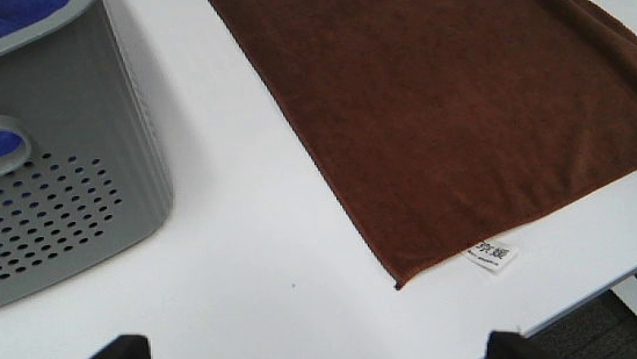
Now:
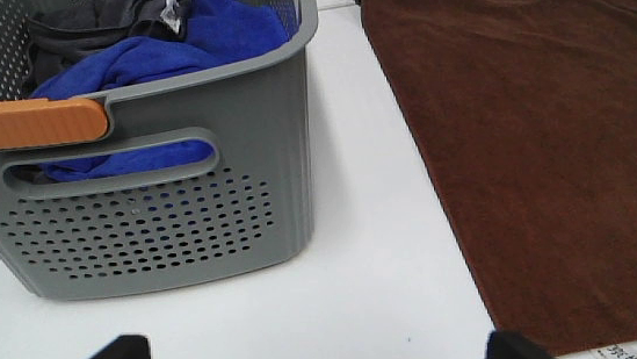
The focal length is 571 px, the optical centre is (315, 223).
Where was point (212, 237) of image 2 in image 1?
[55, 231]
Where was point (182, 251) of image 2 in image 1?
[24, 254]
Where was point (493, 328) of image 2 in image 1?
[371, 252]
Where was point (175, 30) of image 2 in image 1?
out of view
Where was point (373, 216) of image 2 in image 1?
[233, 166]
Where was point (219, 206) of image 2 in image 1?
[51, 196]
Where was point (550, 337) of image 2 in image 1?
[424, 249]
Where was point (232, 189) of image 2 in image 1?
[61, 176]
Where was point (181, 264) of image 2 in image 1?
[28, 268]
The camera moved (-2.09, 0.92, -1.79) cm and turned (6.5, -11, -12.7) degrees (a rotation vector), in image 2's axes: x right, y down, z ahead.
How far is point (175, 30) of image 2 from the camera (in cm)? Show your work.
Same point in image 1: out of view, so can't triangulate
Depth by eye ≈ 54.1 cm
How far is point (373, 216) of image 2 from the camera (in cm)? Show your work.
Same point in image 1: (233, 166)
Lens distortion: small
Without the rotation = (233, 166) rotated by (-6.5, 11, 12.7) degrees = (350, 226)
Shift in x = 350 − 373 = -23 px
Pixels from centre = 350 − 315 = 35 px
Depth = (focal length × move right − pixels from centre × move ahead) ÷ shift = (571 × (-2.09) − 35 × (-1.79)) ÷ (-23) = (-1193.39 − (-62.65)) ÷ (-23) = -1130.74 ÷ (-23) = 49.2 cm
